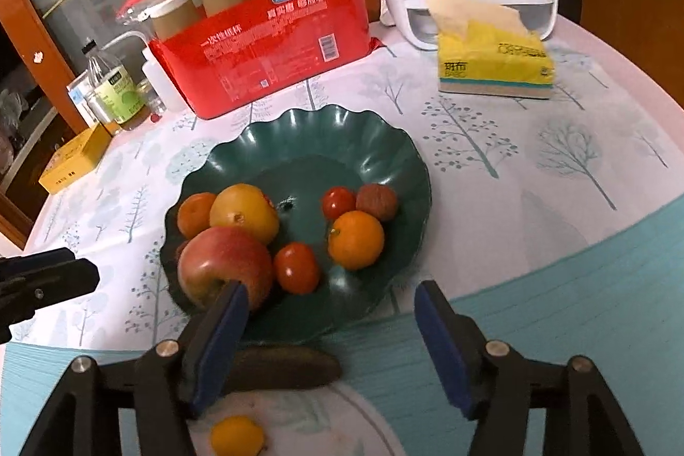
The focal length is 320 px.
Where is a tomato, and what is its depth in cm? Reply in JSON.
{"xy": [297, 267], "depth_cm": 20.8}
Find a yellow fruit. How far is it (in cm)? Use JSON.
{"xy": [242, 204], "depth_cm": 22.7}
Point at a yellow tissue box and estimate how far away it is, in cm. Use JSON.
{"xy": [81, 155], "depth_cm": 44.5}
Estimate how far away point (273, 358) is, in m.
0.172
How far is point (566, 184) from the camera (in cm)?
21.7
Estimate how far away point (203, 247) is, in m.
0.187
